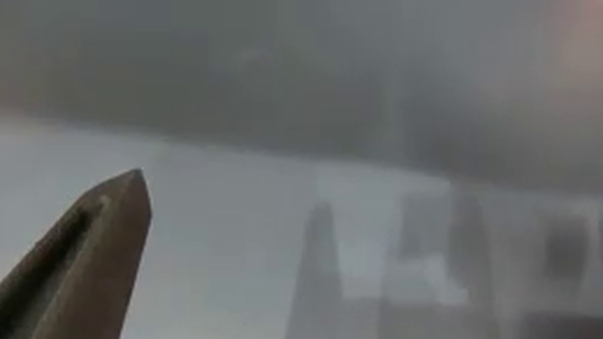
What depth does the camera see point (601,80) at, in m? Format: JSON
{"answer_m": 0.325}

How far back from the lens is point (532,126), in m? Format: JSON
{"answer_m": 0.319}

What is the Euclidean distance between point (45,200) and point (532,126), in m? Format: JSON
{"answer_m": 0.206}

